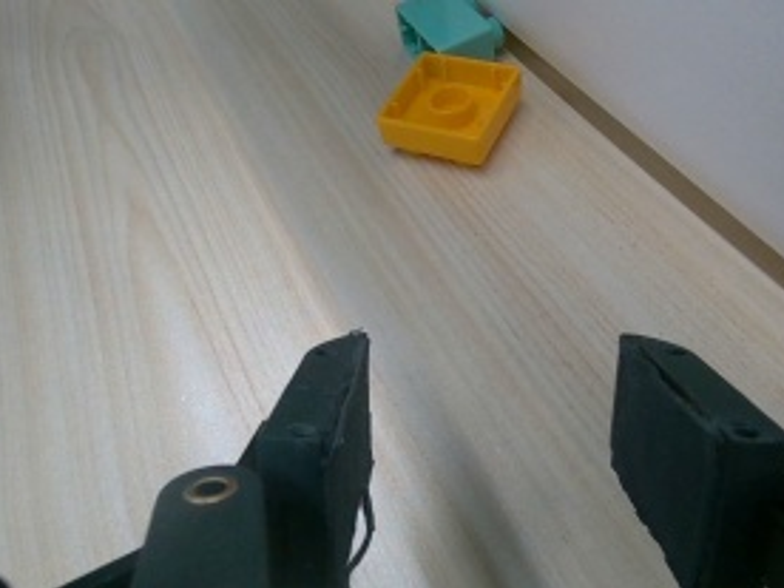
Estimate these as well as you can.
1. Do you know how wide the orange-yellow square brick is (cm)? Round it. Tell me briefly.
About 3 centimeters, judging by the image.
